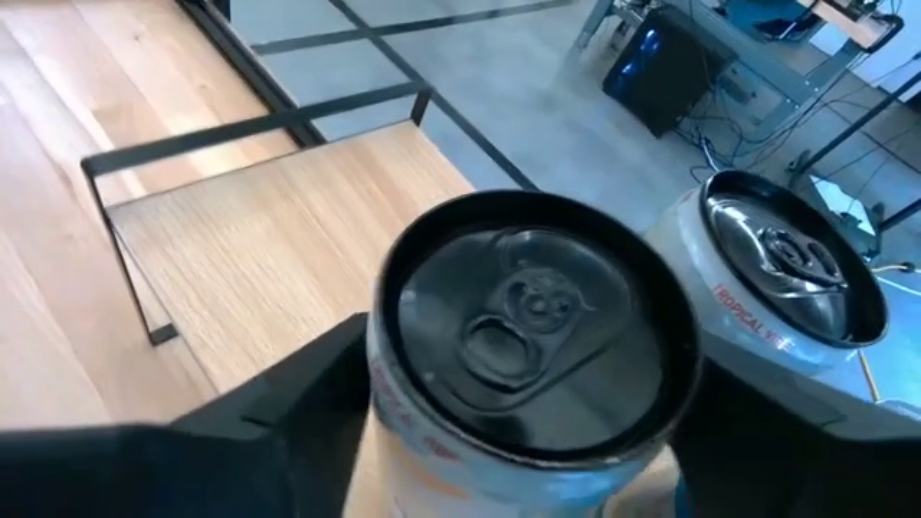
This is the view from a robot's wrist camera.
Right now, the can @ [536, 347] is 0.032 m from the gripper tips.
